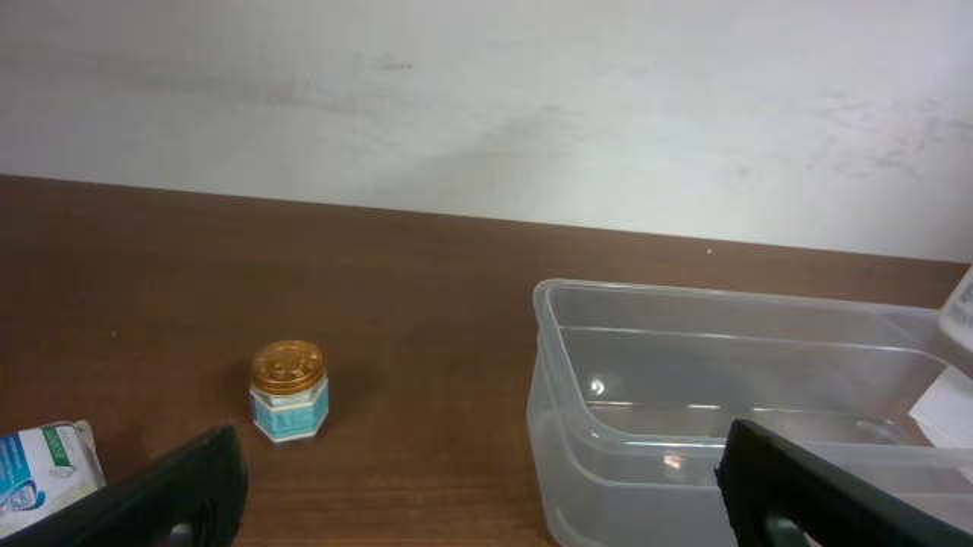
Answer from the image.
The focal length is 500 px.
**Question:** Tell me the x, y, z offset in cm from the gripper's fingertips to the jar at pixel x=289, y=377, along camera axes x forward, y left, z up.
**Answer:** (18.1, 11.0, -2.4)

